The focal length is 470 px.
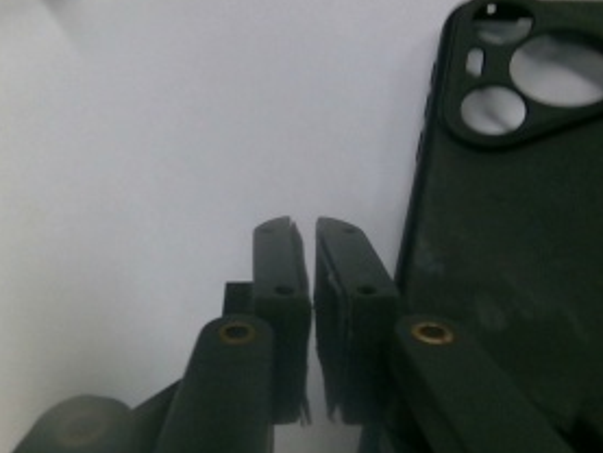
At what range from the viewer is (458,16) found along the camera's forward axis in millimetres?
162

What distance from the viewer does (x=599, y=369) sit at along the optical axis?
8.9cm

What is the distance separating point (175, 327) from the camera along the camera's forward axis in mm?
140

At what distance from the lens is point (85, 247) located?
0.157 metres

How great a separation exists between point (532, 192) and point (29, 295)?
153mm

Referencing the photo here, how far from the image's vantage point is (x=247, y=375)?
0.196ft

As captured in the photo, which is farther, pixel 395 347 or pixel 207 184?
pixel 207 184

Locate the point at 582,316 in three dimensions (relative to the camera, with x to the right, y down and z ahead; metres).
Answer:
(0.053, 0.017, 0.094)

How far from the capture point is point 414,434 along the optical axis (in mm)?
63

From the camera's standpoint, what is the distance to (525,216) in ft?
0.354

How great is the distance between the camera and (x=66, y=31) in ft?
0.697

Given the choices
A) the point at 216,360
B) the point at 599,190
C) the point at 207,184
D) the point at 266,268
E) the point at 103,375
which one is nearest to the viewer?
the point at 216,360

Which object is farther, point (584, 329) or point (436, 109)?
point (436, 109)

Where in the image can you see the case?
(564, 251)

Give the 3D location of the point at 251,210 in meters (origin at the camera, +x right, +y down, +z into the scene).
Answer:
(-0.017, -0.005, 0.154)

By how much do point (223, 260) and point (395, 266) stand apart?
0.052 m

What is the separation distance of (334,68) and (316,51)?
0.46 inches

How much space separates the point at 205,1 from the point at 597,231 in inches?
6.93
